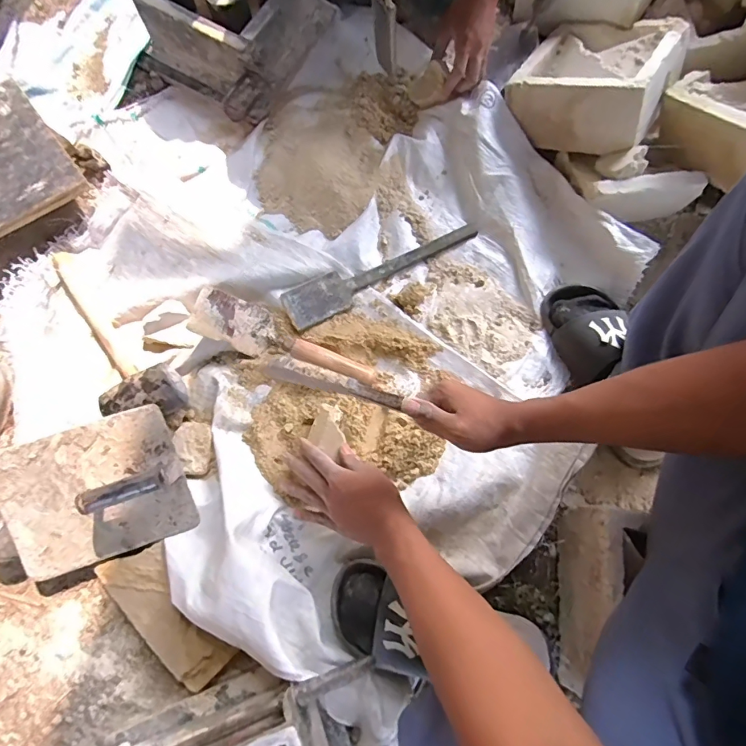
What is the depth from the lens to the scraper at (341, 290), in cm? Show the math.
Edges: (287, 314), (474, 226)
Real size across the line of sight ≈ 31.7 cm
Apparent size = √((474 - 287)² + (314 - 226)²) = 207 px
Focal length ≈ 440 px
Distance from the camera = focal length × real size / apparent size = 440 × 31.7 / 207 = 67.4 cm
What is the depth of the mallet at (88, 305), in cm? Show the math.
Edges: (52, 257), (186, 412)
Real size across the line of sight ≈ 28.4 cm
Apparent size = √((186 - 52)² + (412 - 257)²) = 205 px
Distance from the camera = focal length × real size / apparent size = 440 × 28.4 / 205 = 61.0 cm
